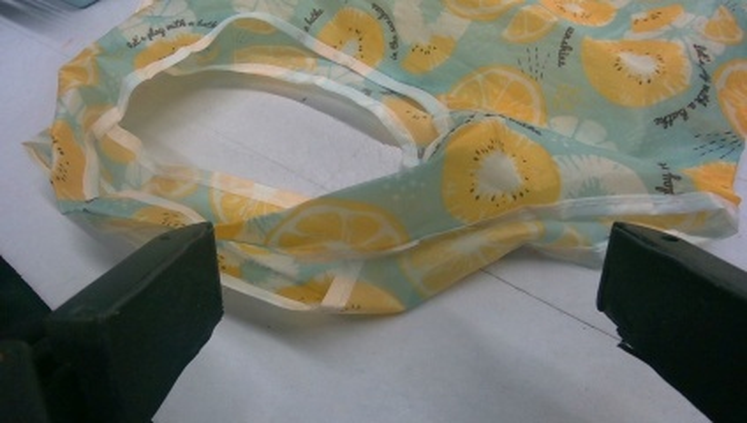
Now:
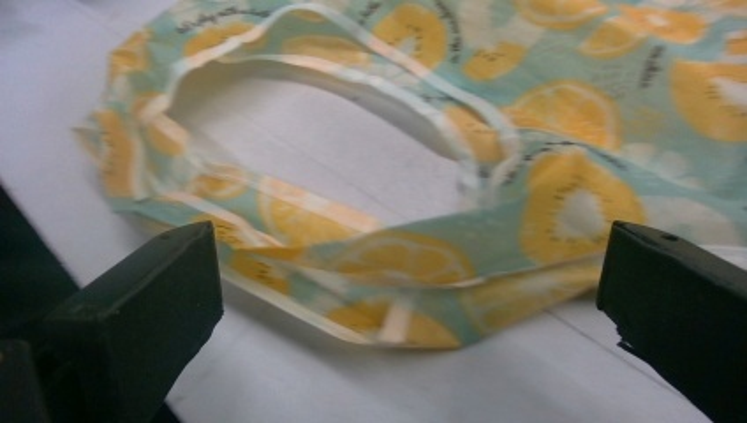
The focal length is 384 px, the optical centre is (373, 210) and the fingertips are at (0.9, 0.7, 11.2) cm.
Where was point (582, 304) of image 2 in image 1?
[516, 262]
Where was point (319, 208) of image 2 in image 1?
[267, 197]
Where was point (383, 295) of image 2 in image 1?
[330, 270]
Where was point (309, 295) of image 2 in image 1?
[262, 278]
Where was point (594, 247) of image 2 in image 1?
[515, 203]
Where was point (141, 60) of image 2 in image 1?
[91, 75]
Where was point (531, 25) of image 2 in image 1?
[458, 18]
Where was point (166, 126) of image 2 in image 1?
[119, 135]
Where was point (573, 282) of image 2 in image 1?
[501, 239]
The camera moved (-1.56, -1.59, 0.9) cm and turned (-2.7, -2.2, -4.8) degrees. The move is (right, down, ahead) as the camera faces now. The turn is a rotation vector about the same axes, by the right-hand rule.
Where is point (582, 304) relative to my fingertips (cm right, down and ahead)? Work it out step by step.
Match in image 1: (516, 262)
Lens distortion: small
With the camera's turn undone = (516, 262) rotated by (2.7, 2.2, 4.8) degrees = (528, 257)
Disparity in x = 528 - 582 = -54 px
Pixels from centre = 528 - 373 = 155 px
Depth = (focal length * move right - pixels from centre * move ahead) / disparity = (384 * (-1.56) - 155 * 0.9) / (-54) = (-599.04 - 139.5) / (-54) = -738.54 / (-54) = 13.7 cm
Right of the camera = (x - centre x) * depth / focal length = (582 - 373) * 13.7 / 384 = 7.5 cm
Down from the camera = (y - centre y) * depth / focal length = (304 - 210) * 13.7 / 384 = 3.4 cm
From the fingertips = (right, down, depth) - fingertips = (7.5, 3.4, 13.7) - (0.9, 0.7, 11.2) = (6.6, 2.7, 2.5) cm
Is that point where the fingertips would close? no
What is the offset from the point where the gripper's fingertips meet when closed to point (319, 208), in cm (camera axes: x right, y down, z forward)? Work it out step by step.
Match in image 1: (267, 197)
Lens distortion: small
With the camera's turn undone = (267, 197) rotated by (2.7, 2.2, 4.8) degrees = (285, 171)
Disparity in y = 171 - 208 = -37 px
Pixels from centre = 171 - 210 = -39 px
Depth = (focal length * move down - pixels from centre * move ahead) / disparity = (384 * (-1.59) - (-39) * 0.9) / (-37) = (-610.56 - (-35.1)) / (-37) = -575.46 / (-37) = 15.6 cm
Right of the camera = (x - centre x) * depth / focal length = (319 - 373) * 15.6 / 384 = -2.2 cm
Down from the camera = (y - centre y) * depth / focal length = (208 - 210) * 15.6 / 384 = -0.1 cm
From the fingertips = (right, down, depth) - fingertips = (-2.2, -0.1, 15.6) - (0.9, 0.7, 11.2) = (-3.1, -0.8, 4.4) cm
Is that point where the fingertips would close? no
